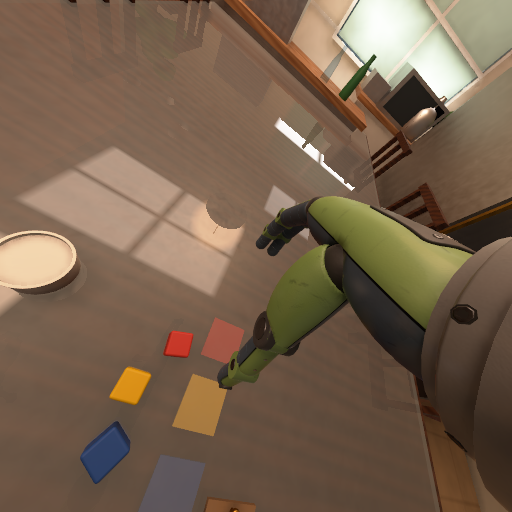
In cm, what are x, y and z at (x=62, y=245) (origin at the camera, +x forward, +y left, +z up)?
(35.8, 37.0, 2.0)

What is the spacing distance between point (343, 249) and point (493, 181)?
1.994 meters

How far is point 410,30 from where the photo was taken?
8.982ft

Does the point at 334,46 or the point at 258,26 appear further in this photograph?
the point at 334,46

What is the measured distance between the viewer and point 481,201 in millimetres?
1243

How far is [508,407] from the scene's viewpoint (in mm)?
28

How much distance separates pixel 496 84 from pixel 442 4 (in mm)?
2229

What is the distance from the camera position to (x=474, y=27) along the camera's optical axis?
2587 millimetres

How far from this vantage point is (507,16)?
2464 mm

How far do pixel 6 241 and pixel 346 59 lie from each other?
4735 mm

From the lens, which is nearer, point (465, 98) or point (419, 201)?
point (419, 201)

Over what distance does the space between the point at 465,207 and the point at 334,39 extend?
3.524 m

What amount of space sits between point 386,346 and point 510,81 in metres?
2.797

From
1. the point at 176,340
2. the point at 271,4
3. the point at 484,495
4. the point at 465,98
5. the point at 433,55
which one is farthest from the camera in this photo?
the point at 465,98

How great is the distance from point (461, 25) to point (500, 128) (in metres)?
2.801

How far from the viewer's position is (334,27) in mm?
2902

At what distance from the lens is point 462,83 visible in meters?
2.995

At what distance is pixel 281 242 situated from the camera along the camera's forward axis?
219mm

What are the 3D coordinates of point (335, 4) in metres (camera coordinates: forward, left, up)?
(2.757, -1.172, 3.707)

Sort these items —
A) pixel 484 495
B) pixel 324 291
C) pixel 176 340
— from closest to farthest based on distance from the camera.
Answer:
pixel 324 291 → pixel 176 340 → pixel 484 495

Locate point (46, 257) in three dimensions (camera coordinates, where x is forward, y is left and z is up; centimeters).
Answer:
(33.9, 38.0, -0.3)

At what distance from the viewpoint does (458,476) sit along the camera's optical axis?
1.711 metres

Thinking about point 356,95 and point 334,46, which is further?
point 334,46
